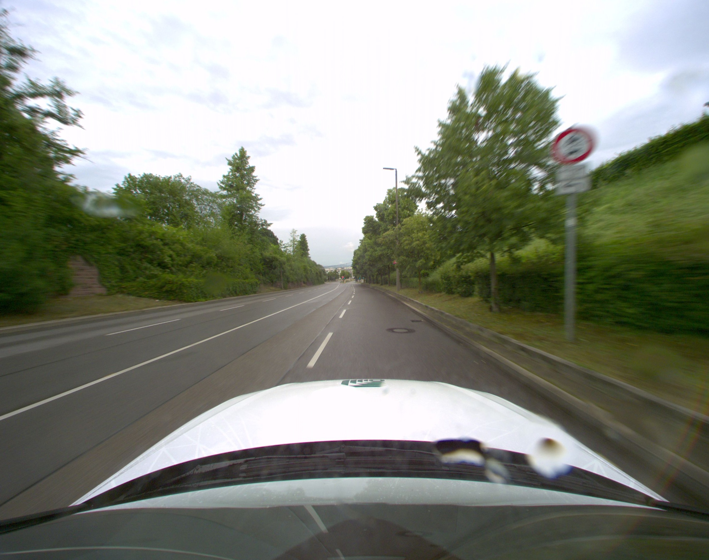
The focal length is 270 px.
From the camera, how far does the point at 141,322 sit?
9.69m

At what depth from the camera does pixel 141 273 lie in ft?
52.5

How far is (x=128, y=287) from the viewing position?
15.2 meters

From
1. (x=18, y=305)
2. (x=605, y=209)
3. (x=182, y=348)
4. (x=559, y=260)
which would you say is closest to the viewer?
(x=182, y=348)

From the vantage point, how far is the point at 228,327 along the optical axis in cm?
883

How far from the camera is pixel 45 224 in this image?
33.6 ft

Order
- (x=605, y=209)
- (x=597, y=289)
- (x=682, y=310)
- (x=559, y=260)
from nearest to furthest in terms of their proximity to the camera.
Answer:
(x=682, y=310)
(x=597, y=289)
(x=559, y=260)
(x=605, y=209)

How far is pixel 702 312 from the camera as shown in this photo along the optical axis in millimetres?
3478

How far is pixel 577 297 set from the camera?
18.1 ft

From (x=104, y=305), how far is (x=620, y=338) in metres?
18.1

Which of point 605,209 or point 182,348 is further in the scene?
point 605,209

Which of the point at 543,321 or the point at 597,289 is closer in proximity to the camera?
the point at 597,289

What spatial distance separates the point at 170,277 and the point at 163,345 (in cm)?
1234

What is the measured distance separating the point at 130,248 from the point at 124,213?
2.15 meters

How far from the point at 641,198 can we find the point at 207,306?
22298 millimetres

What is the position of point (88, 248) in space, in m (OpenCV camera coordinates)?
(-13.79, -1.52, 13.52)

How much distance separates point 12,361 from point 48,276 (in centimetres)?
760

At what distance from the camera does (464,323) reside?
24.1ft

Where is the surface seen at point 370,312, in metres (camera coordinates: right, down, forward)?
(0.49, 1.54, 12.15)

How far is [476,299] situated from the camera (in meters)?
10.8

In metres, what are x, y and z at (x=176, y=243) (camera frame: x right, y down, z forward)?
(-12.92, -2.44, 18.68)

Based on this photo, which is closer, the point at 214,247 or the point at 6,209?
the point at 6,209

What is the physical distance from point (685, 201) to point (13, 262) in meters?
23.2
